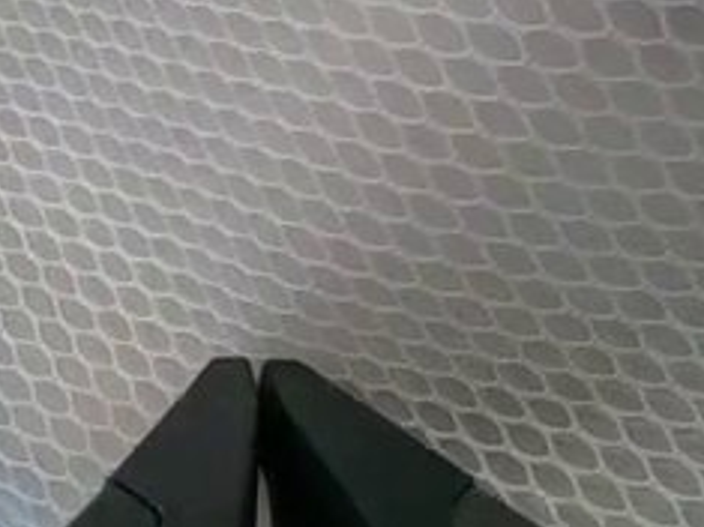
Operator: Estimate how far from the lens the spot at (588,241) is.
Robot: Around 10.9 cm.
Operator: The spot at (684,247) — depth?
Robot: 10.9 cm, roughly.
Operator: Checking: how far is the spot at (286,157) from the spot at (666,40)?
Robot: I'd say 4.1 cm.
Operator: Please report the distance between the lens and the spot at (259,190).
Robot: Roughly 11.1 cm.
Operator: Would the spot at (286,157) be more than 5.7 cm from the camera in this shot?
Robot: Yes
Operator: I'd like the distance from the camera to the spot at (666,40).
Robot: About 10.7 cm from the camera.
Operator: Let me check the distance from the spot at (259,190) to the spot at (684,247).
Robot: That's roughly 4.5 cm.
